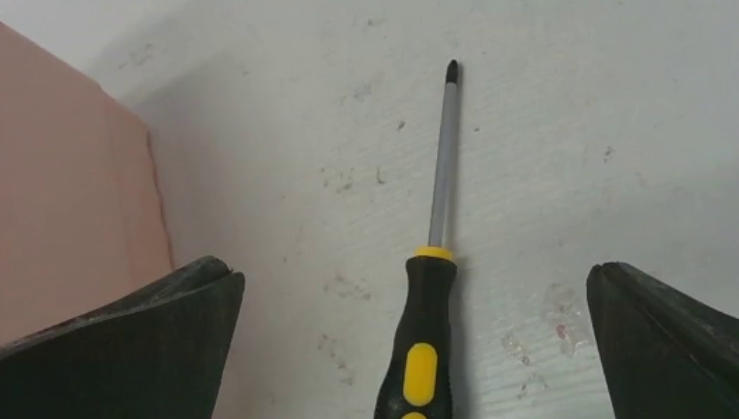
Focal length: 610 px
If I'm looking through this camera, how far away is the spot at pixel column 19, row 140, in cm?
I'd say 29 cm.

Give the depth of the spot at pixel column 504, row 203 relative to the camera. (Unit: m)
Roughly 0.26 m from the viewpoint.

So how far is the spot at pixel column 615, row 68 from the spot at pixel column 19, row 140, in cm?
Roughly 27 cm in a straight line.

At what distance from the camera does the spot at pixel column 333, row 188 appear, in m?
Its depth is about 0.32 m.

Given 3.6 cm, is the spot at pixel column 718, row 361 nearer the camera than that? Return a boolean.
false

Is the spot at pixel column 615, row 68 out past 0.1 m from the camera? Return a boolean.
true

